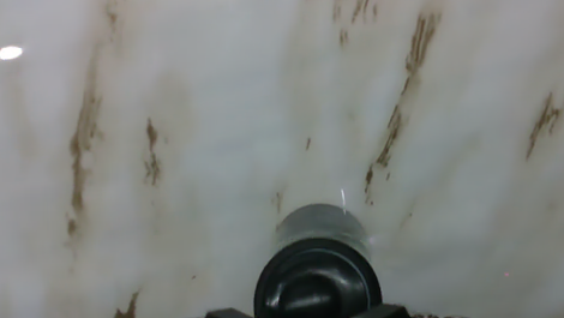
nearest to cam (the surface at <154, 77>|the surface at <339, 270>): The surface at <339, 270>
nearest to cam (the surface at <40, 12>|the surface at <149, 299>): The surface at <40, 12>
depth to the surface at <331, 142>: 354 mm
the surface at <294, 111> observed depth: 349 mm
